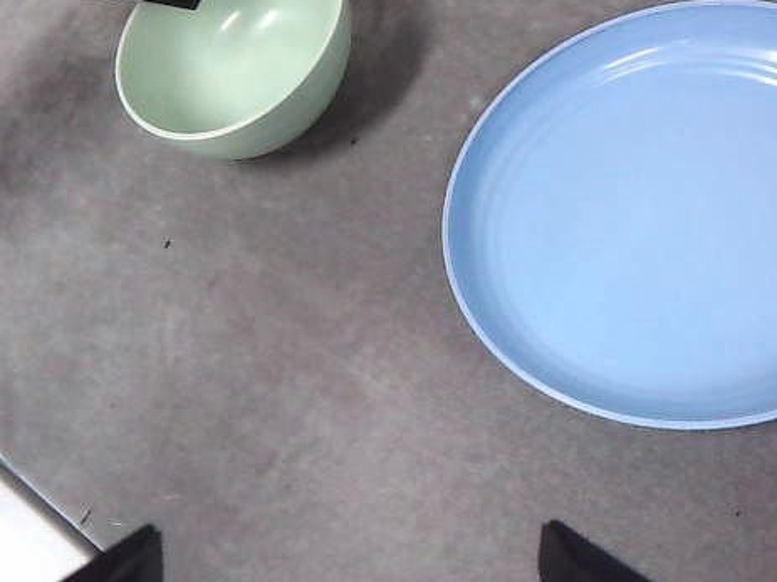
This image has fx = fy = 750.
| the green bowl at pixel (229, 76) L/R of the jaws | left |
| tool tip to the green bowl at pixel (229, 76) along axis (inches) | 15 |
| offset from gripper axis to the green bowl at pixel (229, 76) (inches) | left 3, up 3 |
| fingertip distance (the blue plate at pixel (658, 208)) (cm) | 28 |
